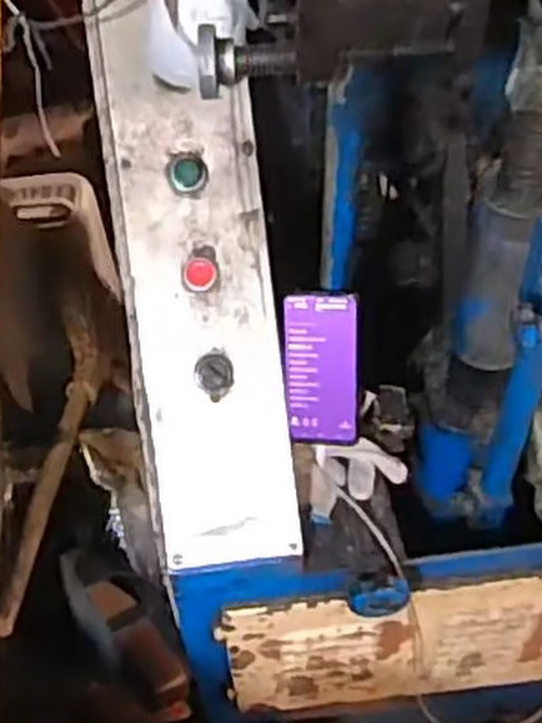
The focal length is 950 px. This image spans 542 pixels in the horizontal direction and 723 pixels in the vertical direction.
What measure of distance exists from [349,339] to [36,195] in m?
0.970

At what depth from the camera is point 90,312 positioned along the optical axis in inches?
55.41

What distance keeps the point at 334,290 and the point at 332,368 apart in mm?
77

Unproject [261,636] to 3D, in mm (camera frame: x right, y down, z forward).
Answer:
(-10, 287, 974)

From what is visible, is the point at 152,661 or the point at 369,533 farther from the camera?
the point at 152,661

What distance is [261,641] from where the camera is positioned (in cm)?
98.3

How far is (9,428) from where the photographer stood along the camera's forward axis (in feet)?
4.188

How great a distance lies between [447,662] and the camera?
1.083m

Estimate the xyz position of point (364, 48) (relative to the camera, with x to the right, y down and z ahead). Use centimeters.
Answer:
(6.1, -20.8, 66.2)

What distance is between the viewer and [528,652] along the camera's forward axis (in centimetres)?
110.3

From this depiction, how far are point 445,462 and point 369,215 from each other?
317 mm

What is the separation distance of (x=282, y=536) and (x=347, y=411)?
0.142 metres

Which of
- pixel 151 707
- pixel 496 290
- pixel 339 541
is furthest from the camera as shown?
pixel 151 707

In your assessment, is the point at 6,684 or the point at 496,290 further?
the point at 6,684

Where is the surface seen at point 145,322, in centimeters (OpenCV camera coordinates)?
(-11.3, -3.4, 85.9)

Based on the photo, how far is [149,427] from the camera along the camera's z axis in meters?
0.864

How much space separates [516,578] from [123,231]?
521 mm

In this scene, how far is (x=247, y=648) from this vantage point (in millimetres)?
992

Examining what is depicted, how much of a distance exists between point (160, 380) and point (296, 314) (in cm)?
14.6

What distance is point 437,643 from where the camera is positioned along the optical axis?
1.049 m

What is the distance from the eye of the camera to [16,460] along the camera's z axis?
125.0cm

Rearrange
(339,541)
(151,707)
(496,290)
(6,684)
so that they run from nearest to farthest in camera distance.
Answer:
(496,290), (339,541), (151,707), (6,684)

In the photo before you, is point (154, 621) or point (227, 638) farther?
point (154, 621)
